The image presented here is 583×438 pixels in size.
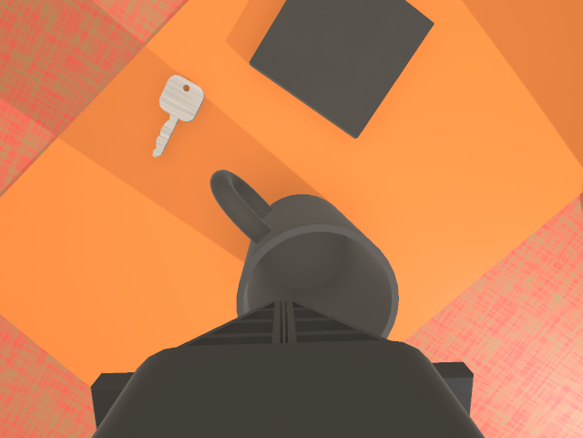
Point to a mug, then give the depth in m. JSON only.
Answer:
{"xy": [308, 257], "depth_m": 0.238}

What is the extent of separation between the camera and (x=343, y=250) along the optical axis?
0.781 feet

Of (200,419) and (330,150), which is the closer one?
(200,419)

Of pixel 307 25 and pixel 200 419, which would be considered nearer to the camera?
pixel 200 419

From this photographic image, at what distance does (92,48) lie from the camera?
0.211m

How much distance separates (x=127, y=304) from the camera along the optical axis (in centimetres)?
24.3

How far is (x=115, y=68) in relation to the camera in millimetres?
214

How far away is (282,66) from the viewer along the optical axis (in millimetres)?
209

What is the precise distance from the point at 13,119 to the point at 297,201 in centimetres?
18.5

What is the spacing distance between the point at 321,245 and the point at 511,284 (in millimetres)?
145

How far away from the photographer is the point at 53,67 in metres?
0.212

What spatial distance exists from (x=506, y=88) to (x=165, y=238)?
246 mm

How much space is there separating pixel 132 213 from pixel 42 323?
0.103 metres

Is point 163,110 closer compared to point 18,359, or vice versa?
point 163,110

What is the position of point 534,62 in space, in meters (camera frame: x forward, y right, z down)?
(0.224, 0.156, -0.100)

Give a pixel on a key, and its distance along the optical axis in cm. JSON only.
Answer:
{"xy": [178, 107], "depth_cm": 21.6}

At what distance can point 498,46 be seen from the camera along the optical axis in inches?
8.69

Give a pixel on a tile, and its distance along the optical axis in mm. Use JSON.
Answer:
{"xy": [341, 54], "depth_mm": 209}

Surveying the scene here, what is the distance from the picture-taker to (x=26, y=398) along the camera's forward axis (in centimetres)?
25.4

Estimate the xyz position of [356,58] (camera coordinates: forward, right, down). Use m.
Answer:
(0.210, 0.039, -0.096)
